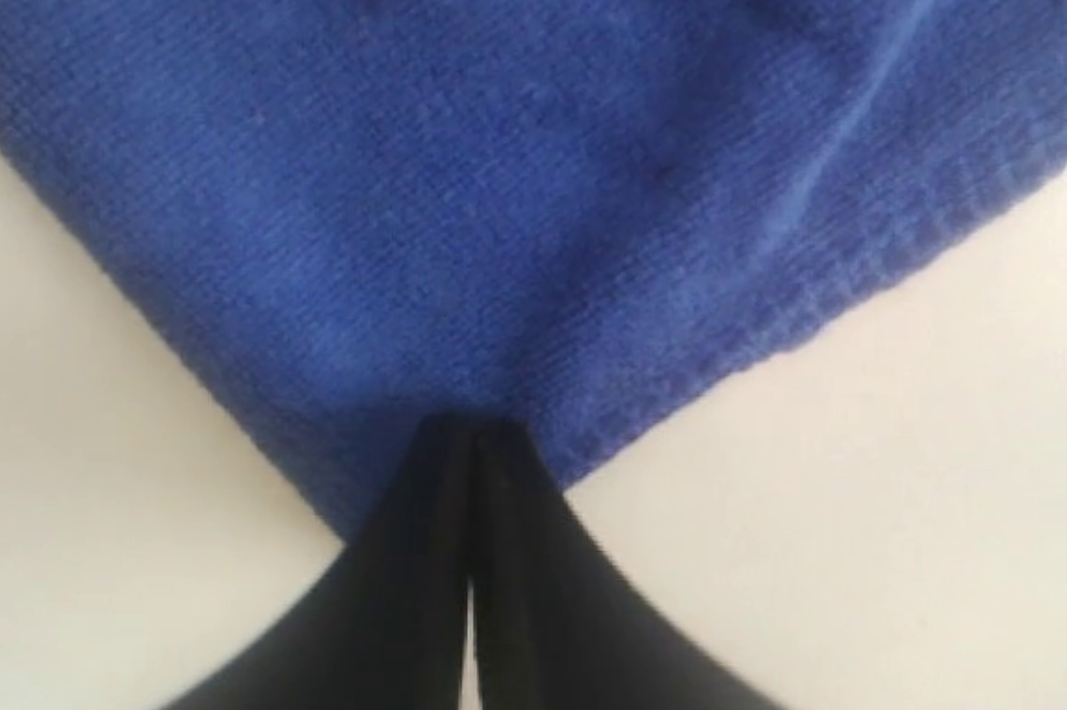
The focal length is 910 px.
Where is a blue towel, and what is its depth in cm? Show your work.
Location: (490, 119)
Opposite edges: (36, 189), (1036, 189)
Span in pixels = 1036 - 36 = 1000 px
True span ≈ 12.0 cm
Depth = focal length * true span / span in pixels = 910 * 12.0 / 1000 = 10.9 cm
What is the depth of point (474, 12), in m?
0.106
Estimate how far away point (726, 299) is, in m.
0.113
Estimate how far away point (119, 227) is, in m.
0.109
